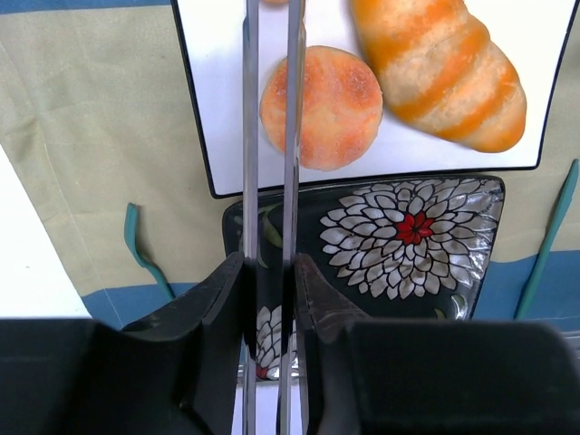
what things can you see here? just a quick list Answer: bread, white tray, black floral tray, teal utensils, cloth, gripper
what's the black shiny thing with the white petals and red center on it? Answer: a floral-patterned tray or plate
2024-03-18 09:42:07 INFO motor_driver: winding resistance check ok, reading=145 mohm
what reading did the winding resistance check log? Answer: 145 mohm
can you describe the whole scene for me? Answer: a dark gripper reaches in from the bottom over a table setting seen from above. there's bread on a white tray with a dark rim, and below it a black tray with a floral pattern. a beige and blue cloth lies underneath, with teal utensils on either side.
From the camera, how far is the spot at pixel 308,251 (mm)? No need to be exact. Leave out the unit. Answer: 273
